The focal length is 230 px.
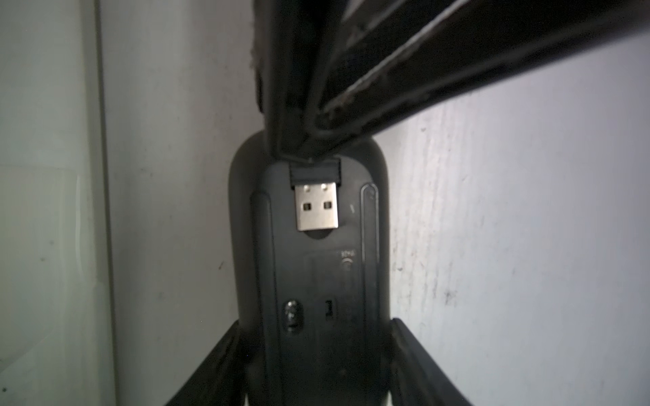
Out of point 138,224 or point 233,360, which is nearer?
point 233,360

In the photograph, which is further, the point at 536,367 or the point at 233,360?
the point at 536,367

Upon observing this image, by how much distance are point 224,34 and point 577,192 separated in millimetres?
151

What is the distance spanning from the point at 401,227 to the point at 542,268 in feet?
0.202

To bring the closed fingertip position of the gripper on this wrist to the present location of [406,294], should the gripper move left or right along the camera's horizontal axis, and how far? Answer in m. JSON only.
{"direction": "right", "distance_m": 0.036}

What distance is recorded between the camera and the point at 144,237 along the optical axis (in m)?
0.095

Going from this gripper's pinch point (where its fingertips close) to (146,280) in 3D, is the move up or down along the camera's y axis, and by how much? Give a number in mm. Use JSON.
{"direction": "up", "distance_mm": 18}

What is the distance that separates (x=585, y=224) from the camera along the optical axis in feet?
0.305

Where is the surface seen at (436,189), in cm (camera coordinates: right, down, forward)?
(4.7, -0.4, 9.2)

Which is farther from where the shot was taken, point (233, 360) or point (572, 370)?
point (572, 370)

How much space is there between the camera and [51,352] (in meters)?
0.098

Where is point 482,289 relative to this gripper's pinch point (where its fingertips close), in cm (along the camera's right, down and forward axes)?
(6.8, -1.5, 0.1)

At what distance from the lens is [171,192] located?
3.69 inches

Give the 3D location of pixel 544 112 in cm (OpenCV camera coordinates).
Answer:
(8.7, -3.2, 8.9)

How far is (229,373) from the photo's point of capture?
0.063 meters

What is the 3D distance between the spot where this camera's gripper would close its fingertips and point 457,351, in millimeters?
60

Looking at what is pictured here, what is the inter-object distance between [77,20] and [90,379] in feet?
0.454

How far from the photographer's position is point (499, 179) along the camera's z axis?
9.2 cm

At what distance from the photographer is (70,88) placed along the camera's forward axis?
8.8cm

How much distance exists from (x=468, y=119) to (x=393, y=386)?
9.2 cm

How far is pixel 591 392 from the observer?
0.329 feet

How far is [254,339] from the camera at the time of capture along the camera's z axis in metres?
0.065

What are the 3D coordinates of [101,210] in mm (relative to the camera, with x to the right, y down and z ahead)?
(-90, 4, 93)

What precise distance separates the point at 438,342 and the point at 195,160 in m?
0.125

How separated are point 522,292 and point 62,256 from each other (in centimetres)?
19.3
